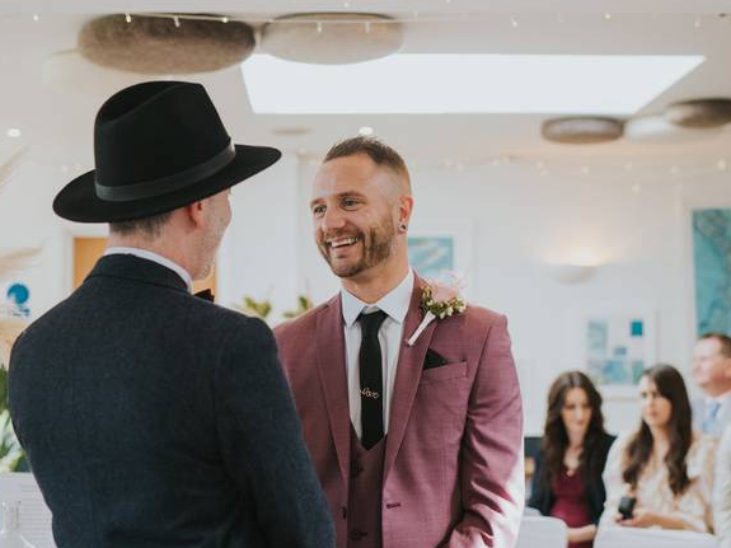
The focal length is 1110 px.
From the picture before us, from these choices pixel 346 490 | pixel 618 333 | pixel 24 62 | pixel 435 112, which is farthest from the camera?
pixel 618 333

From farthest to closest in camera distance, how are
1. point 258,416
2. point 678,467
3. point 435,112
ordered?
point 435,112, point 678,467, point 258,416

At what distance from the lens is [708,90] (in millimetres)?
6974

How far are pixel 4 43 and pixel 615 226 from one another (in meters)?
5.49

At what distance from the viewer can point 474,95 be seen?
24.4ft

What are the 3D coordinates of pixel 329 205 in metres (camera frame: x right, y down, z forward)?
(-0.06, -0.12, 1.94)

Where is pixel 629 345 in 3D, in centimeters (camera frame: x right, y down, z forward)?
(215, 58, 922)

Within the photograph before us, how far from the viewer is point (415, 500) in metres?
1.89

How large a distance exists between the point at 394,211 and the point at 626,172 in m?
7.68

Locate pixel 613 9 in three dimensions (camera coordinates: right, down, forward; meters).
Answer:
(1.04, -1.12, 4.83)

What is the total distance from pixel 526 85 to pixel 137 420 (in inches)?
252

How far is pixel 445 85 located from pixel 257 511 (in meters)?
6.15

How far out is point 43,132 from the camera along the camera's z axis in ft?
25.4

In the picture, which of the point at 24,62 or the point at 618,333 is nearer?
the point at 24,62

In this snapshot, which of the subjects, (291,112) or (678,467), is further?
(291,112)

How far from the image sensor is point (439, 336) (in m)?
1.96

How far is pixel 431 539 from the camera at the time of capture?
74.9 inches

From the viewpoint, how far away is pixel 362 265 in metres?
1.96

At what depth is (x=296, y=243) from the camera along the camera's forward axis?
878 cm

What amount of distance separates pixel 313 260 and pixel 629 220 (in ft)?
8.61

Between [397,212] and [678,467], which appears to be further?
[678,467]

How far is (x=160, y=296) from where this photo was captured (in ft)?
4.57

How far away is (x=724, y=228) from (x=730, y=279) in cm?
42
